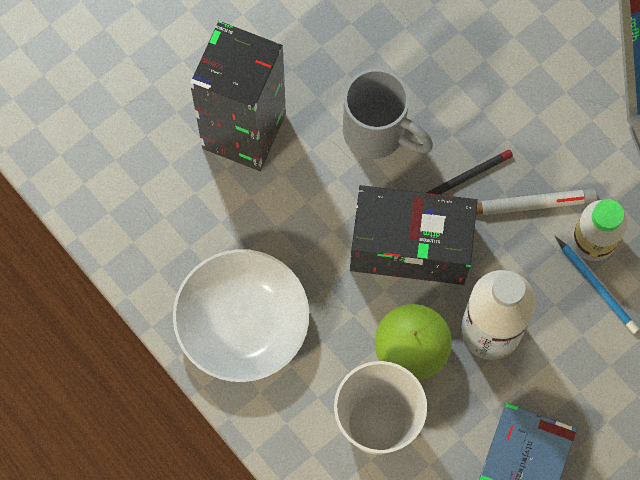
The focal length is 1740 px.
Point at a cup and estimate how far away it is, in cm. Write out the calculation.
Location: (380, 407)
Edge pixels: (339, 427), (421, 386)
Size in pixels = sqrt((421 - 339)^2 + (427 - 386)^2) = 92 px
Physical size ≈ 9.0 cm
Depth = focal length * physical size / size in pixels = 1740 * 9.0 / 92 = 170.2 cm
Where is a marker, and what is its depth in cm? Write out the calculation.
Location: (537, 201)
Edge pixels: (477, 208), (596, 195)
Size in pixels = sqrt((596 - 477)^2 + (208 - 195)^2) = 120 px
Physical size ≈ 12.5 cm
Depth = focal length * physical size / size in pixels = 1740 * 12.5 / 120 = 181.2 cm
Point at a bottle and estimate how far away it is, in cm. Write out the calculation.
Location: (497, 314)
Edge pixels: (469, 300), (525, 329)
Size in pixels = sqrt((525 - 469)^2 + (329 - 300)^2) = 63 px
Physical size ≈ 6.0 cm
Depth = focal length * physical size / size in pixels = 1740 * 6.0 / 63 = 165.7 cm
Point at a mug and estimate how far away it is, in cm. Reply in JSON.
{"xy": [379, 109], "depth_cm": 184.7}
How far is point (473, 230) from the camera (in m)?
1.731
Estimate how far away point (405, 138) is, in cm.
181.4
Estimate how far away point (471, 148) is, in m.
1.839
